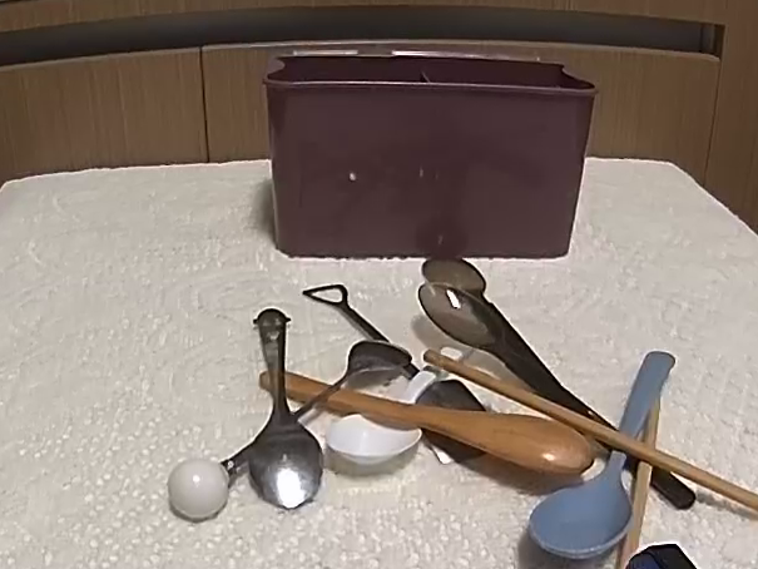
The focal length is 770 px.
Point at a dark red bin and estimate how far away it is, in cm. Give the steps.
Position in the image: (396, 149)
Opposite edges: (270, 153), (583, 155)
Span in the image = sqrt((583 - 270)**2 + (155 - 153)**2) = 313 px
Real span ~ 17.8 cm
Depth = focal length * real span / span in the image = 770 * 17.8 / 313 = 43.8 cm
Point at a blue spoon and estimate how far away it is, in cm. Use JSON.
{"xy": [576, 523], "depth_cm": 24.7}
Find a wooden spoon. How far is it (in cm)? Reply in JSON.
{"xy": [521, 439], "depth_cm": 27.4}
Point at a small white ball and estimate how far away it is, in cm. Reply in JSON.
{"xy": [201, 484], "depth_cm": 27.0}
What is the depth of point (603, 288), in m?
0.408
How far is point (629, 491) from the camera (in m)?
0.271
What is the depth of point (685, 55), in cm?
56.2
